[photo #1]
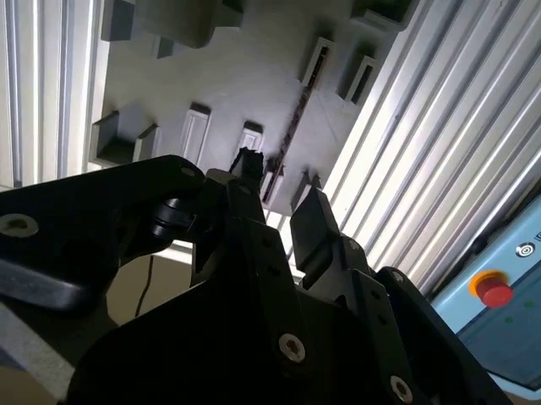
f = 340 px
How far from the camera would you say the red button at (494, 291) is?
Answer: 322 mm.
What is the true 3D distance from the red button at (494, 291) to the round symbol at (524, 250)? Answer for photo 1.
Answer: 49 mm.
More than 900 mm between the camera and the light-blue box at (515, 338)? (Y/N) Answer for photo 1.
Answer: N.
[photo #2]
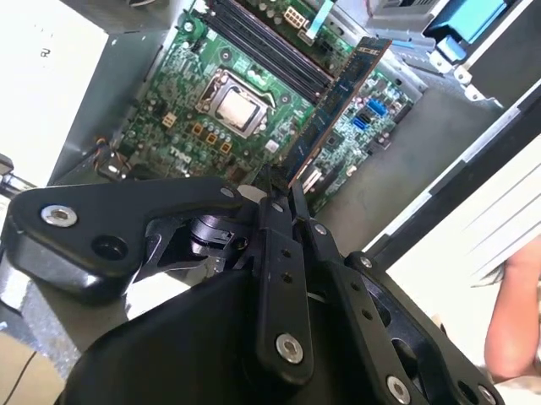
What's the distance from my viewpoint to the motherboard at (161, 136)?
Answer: 378 mm.
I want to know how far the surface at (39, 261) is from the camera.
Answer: 64 mm.
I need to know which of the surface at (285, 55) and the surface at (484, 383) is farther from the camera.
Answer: The surface at (285, 55).
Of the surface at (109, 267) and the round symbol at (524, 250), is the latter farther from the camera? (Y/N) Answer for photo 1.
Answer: Y.
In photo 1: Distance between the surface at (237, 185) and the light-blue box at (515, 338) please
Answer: 430 mm.
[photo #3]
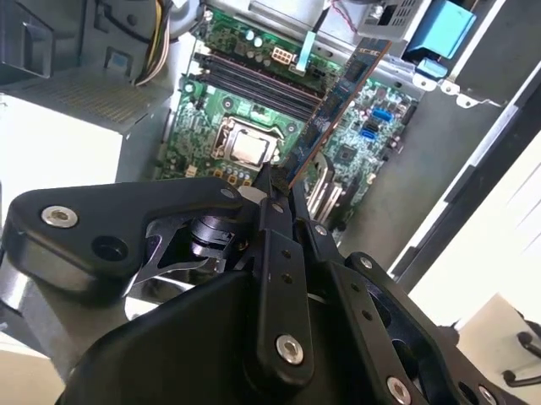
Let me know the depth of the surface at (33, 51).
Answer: 208 mm.
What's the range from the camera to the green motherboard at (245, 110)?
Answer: 366 mm.
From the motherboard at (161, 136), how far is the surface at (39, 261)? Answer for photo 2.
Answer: 335 mm.
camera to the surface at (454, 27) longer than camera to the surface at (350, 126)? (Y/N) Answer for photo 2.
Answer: N.
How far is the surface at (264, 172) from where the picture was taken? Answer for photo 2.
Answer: 156 mm.
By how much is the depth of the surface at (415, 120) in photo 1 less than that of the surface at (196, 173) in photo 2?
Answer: 106 mm.
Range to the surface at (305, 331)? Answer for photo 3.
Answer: 71 mm.
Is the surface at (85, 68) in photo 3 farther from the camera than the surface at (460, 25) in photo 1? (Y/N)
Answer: Y.
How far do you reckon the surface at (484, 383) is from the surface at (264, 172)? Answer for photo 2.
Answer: 110 mm.
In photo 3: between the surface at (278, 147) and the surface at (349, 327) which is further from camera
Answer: The surface at (278, 147).
